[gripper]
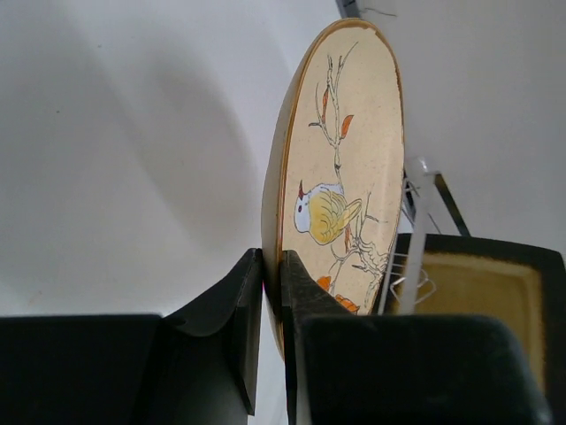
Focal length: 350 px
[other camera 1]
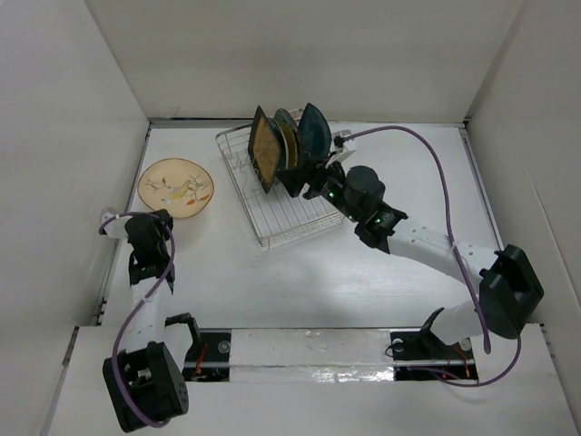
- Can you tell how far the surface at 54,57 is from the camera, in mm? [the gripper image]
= 207
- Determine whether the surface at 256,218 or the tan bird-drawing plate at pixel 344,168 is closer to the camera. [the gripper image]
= tan bird-drawing plate at pixel 344,168
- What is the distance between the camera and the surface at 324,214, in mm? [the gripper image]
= 185
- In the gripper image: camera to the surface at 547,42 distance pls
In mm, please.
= 419
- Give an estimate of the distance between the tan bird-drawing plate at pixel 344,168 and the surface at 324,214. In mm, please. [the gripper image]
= 30
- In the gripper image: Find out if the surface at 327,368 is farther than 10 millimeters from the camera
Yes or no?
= yes
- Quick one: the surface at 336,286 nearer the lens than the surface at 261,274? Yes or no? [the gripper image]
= no
